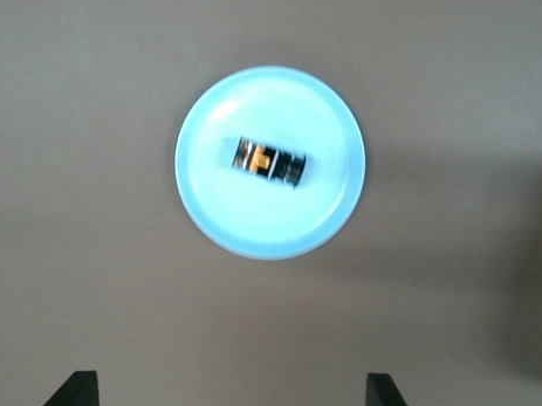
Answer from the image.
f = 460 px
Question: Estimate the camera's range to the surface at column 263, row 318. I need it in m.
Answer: 0.495 metres

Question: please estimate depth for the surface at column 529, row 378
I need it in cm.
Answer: 50.8 centimetres

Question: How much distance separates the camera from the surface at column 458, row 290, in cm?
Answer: 48.9 centimetres

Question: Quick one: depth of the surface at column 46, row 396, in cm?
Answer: 51.2 centimetres

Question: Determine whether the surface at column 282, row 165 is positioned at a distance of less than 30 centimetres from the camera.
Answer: no

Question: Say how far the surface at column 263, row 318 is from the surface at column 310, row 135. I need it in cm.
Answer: 20.4 centimetres

